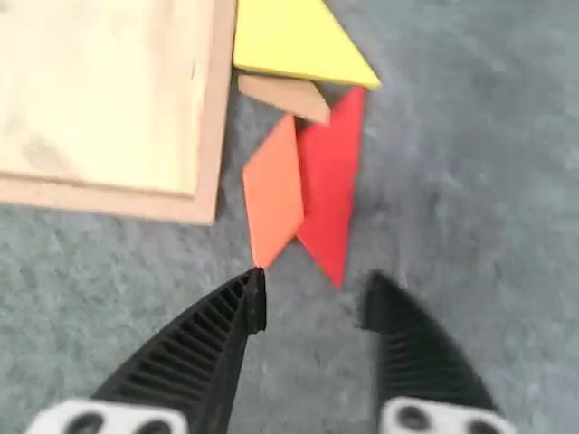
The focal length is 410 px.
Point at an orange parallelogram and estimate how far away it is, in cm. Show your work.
Location: (273, 195)
Edge pixels: (243, 194), (301, 188)
Size in pixels = √((301 − 243)² + (194 − 188)²) = 58 px
Actual size ≈ 2.7 cm
Depth = focal length × actual size / size in pixels = 410 × 2.7 / 58 = 19.1 cm
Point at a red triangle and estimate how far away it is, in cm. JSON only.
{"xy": [332, 193], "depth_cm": 19.7}
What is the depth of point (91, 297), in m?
0.191
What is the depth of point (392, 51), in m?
0.200
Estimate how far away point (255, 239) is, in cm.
19.1
